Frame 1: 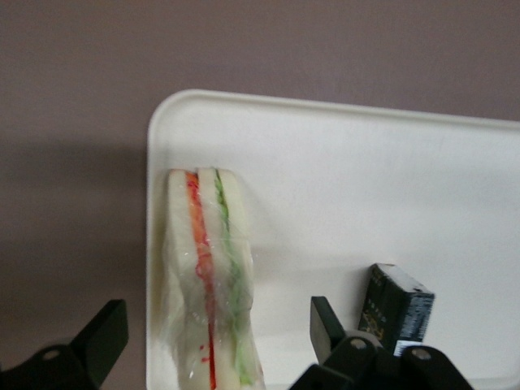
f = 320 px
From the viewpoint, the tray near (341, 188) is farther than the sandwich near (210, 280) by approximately 9 centimeters.
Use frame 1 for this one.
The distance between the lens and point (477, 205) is 28 centimeters.
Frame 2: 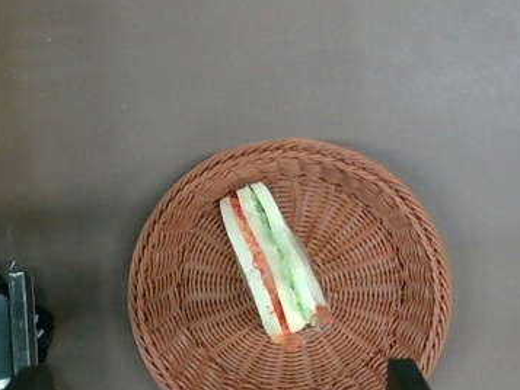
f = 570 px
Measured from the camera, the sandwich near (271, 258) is 48 centimeters away.
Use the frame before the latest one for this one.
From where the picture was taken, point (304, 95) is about 24 centimeters away.
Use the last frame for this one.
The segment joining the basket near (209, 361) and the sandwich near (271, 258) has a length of 16 centimeters.
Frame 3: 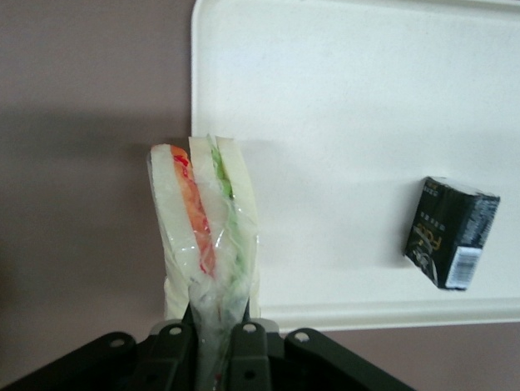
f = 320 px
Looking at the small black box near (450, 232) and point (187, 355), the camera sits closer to point (187, 355).
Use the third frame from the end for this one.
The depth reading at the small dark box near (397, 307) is 23 centimeters.
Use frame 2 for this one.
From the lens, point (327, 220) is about 54 centimeters away.
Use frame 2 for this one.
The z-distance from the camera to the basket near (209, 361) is 57 centimeters.
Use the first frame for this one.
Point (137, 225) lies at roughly 25 centimeters from the camera.
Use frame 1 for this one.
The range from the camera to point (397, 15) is 24 centimeters.
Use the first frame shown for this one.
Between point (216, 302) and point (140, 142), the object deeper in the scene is point (140, 142).
